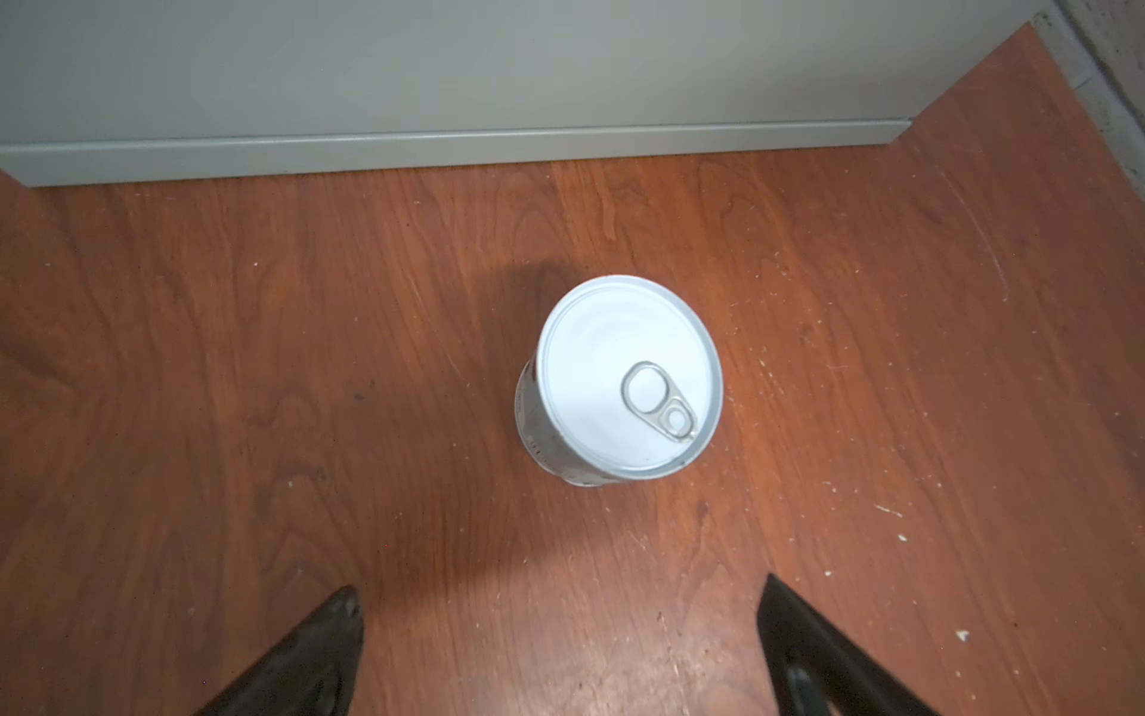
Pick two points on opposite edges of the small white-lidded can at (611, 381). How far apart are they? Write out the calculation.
Actual size ≈ 7.4 cm
Endpoints: (537, 347), (714, 430)
Apparent size = sqrt((714 - 537)^2 + (430 - 347)^2) = 195 px
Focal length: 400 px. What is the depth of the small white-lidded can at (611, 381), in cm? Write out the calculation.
Distance from the camera = focal length * actual size / apparent size = 400 * 7.4 / 195 = 15.2 cm
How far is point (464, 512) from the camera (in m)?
0.185
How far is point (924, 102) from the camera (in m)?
0.291
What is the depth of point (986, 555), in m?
0.242
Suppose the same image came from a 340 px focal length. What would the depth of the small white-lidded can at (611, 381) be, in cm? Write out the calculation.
Distance from the camera = focal length * actual size / apparent size = 340 * 7.4 / 195 = 12.9 cm
